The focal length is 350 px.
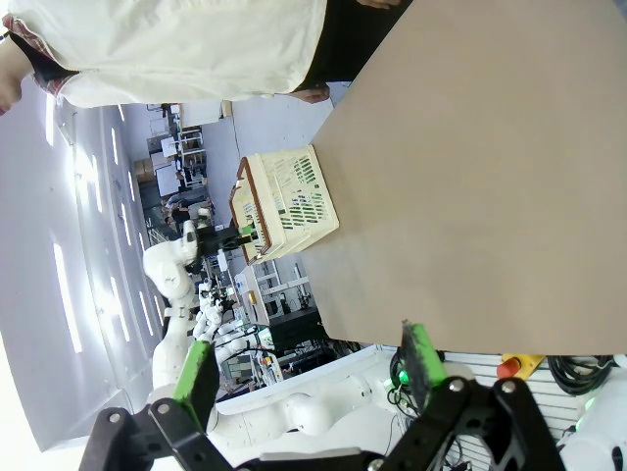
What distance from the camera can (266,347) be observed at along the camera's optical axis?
3086mm

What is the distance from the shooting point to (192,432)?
0.282 ft

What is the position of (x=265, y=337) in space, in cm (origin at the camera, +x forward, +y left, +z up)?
(306.6, 43.7, -84.2)

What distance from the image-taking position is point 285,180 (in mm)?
929

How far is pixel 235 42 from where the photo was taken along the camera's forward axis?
58.7 centimetres

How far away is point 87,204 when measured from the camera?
406.1 centimetres

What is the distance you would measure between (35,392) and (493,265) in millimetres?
2782

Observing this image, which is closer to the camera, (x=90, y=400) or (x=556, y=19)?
(x=556, y=19)

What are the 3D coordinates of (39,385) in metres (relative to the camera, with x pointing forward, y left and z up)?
(1.886, 2.006, -1.042)

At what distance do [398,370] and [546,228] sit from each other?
757mm

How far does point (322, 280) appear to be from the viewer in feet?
3.88

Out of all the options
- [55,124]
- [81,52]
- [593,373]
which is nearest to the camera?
[593,373]

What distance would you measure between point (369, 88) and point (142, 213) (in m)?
5.33

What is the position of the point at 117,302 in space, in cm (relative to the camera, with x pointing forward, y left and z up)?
(433.5, 271.6, -83.1)

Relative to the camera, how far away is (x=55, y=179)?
3.07 m

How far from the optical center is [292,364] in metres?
3.64

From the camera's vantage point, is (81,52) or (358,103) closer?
(81,52)

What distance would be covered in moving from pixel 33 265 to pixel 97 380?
1407 millimetres

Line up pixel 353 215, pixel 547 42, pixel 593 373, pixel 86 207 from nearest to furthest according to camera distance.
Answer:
pixel 547 42 → pixel 593 373 → pixel 353 215 → pixel 86 207

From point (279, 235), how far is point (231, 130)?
462.3 centimetres

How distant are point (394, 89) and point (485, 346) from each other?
1.629ft

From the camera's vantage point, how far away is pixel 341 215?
939mm

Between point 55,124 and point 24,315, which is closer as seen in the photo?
point 24,315
